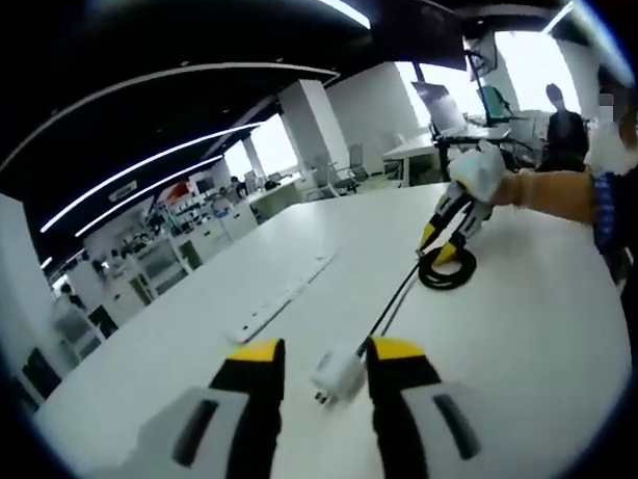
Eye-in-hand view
The point at (x=336, y=145) and the point at (x=450, y=253) differ in depth, and the closer of them is the point at (x=450, y=253).
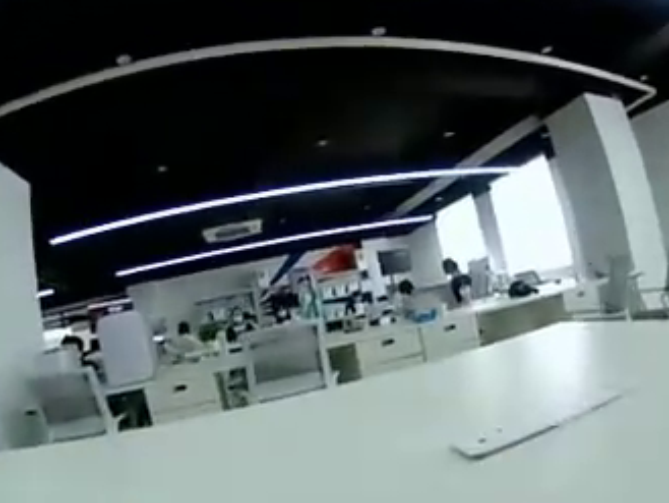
The point at (x=627, y=231) and the point at (x=430, y=267) differ in depth, and the closer of them is the point at (x=627, y=231).
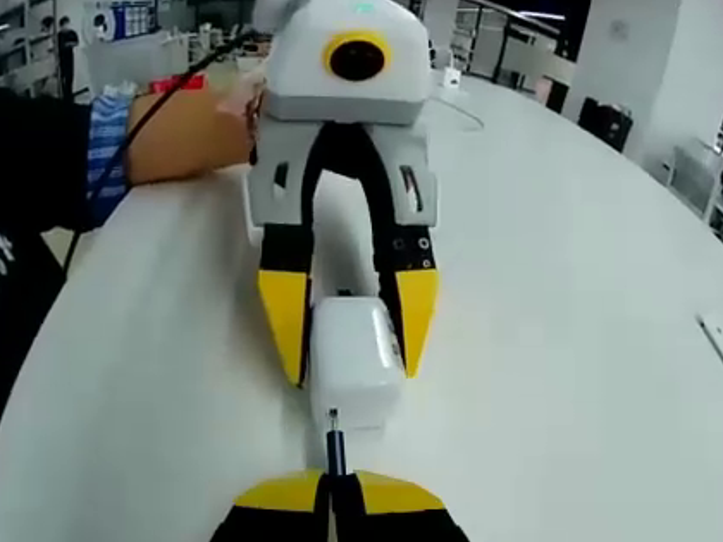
The point at (x=339, y=227) and the point at (x=556, y=432) differ in depth, and the closer of them is the point at (x=556, y=432).
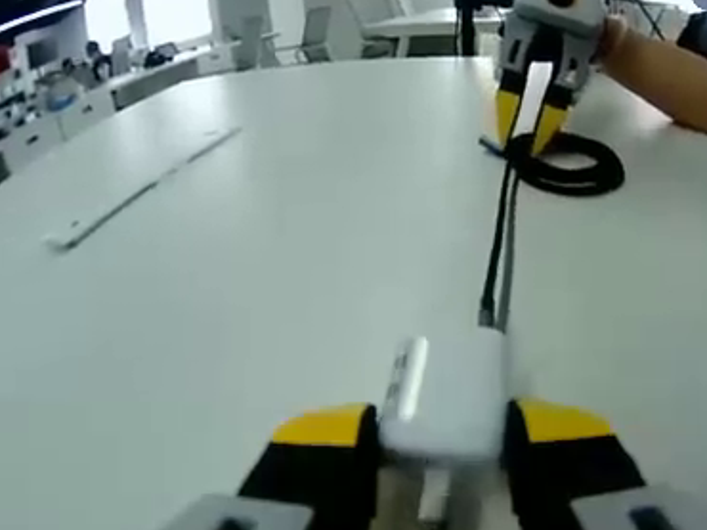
The point at (x=377, y=190) and the point at (x=270, y=326) differ in depth, and the closer of them is the point at (x=270, y=326).
